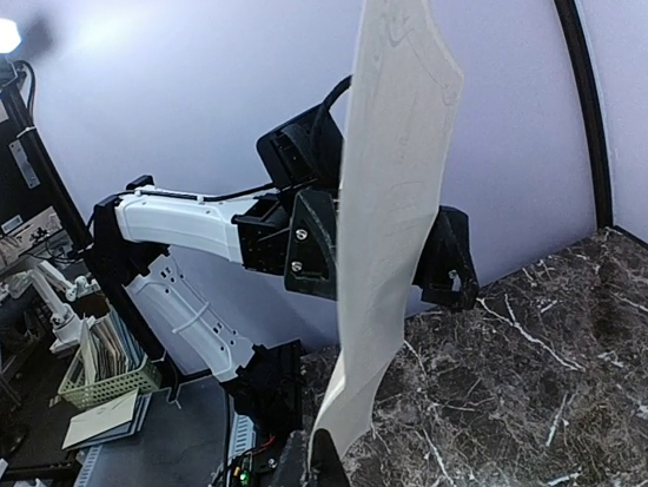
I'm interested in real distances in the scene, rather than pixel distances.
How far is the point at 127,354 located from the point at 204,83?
2.001 feet

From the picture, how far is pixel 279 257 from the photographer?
0.375m

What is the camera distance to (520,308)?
639 millimetres

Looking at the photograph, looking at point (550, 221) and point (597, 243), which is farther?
point (550, 221)

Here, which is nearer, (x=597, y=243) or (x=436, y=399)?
(x=436, y=399)

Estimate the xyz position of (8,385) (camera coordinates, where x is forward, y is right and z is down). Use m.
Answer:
(2.502, -2.608, 1.190)

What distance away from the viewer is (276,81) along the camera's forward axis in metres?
0.613

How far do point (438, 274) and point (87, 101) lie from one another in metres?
0.648

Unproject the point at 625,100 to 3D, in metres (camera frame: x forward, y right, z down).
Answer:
(0.560, 0.547, -0.254)

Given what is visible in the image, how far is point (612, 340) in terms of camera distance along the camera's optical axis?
0.488 meters

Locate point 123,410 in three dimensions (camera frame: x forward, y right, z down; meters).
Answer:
(0.742, -0.428, 0.361)

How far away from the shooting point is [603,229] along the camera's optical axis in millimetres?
710

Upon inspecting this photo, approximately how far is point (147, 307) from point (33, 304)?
302.5 centimetres

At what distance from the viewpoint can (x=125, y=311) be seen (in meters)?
0.738

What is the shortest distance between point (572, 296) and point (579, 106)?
377 mm

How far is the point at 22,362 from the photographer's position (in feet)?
9.339

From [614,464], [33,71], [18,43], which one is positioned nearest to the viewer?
[614,464]

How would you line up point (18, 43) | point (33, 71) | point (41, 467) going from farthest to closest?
point (41, 467) > point (33, 71) > point (18, 43)

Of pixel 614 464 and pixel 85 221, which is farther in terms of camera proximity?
pixel 85 221

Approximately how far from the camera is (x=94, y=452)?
68.2cm

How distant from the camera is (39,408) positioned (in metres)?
2.342

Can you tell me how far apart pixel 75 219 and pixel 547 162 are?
915mm

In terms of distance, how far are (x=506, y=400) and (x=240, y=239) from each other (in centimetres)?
41.6
